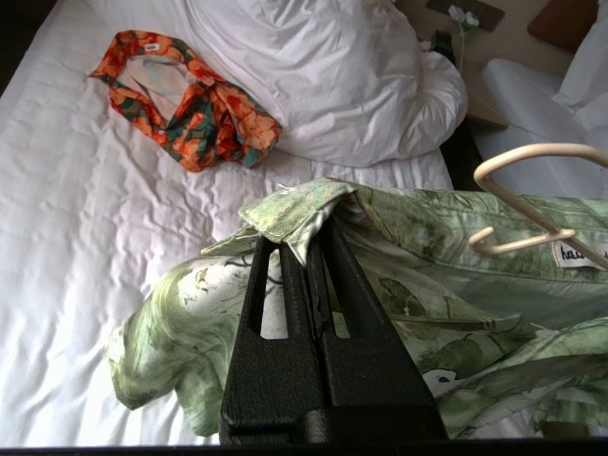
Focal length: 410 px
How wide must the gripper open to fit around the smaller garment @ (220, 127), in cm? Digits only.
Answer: 21.0
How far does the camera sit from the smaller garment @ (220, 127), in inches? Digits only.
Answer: 34.8
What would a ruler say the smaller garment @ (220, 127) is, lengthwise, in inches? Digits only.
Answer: 17.7
